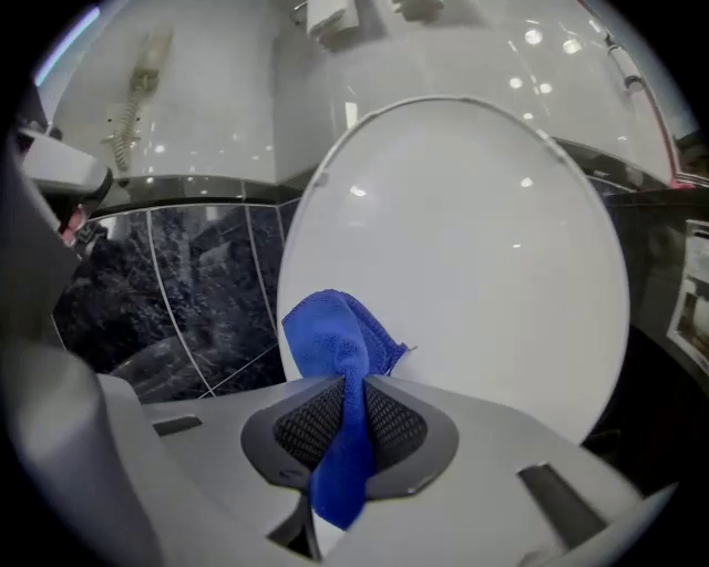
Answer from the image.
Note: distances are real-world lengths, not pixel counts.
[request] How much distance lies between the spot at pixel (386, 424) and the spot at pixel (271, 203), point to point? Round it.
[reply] Close to 54 centimeters.
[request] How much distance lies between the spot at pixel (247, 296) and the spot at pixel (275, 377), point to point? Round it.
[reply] Close to 27 centimeters.
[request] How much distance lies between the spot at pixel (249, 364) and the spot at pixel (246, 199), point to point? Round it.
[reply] Close to 43 centimeters.
